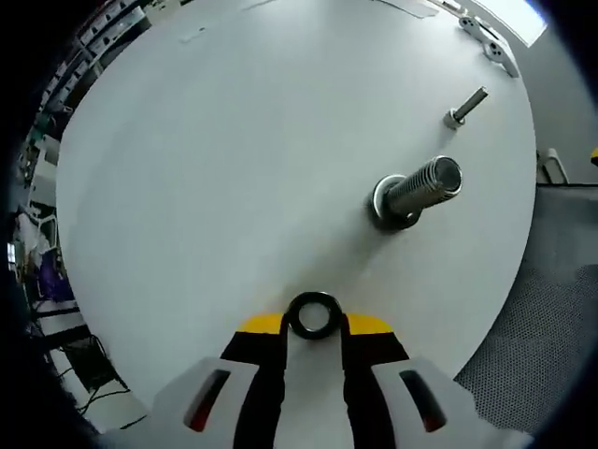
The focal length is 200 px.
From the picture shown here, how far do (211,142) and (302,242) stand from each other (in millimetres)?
111

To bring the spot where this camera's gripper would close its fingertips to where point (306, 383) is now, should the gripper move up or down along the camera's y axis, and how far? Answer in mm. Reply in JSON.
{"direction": "down", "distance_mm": 72}

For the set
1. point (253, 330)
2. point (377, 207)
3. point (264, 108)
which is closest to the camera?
point (253, 330)

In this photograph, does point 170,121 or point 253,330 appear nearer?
point 253,330

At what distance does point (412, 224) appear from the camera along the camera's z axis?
0.120 meters

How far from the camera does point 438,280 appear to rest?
0.127 metres

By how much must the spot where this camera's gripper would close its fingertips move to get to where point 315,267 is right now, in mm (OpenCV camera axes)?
(6, -24, 4)

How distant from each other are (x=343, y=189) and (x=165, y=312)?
17.7cm

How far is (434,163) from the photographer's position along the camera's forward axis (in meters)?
0.066

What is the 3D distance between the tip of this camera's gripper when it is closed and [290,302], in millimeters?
11

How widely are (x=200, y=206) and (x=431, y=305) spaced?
7.61 inches

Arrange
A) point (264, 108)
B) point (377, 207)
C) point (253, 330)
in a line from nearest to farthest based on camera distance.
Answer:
point (253, 330) < point (377, 207) < point (264, 108)

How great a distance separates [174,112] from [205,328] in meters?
0.208

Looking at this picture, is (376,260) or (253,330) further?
(376,260)

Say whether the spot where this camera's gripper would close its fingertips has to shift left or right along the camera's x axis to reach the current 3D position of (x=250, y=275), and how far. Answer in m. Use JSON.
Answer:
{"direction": "left", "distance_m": 0.038}

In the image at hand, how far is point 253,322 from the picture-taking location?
89 mm

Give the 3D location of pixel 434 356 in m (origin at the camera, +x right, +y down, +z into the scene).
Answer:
(0.108, 0.113, 0.120)

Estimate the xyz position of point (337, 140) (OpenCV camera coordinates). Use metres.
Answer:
(0.020, -0.065, 0.137)

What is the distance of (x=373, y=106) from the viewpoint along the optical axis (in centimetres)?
14.1

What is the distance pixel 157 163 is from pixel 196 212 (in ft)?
0.249

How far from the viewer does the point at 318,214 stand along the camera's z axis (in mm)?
132

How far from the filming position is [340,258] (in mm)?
129

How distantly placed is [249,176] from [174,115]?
0.410 ft

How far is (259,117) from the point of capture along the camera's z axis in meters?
0.140

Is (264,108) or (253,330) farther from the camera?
(264,108)

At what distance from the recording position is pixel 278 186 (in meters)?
0.134

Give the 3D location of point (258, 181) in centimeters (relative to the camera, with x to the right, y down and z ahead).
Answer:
(-3.7, -3.2, 13.4)
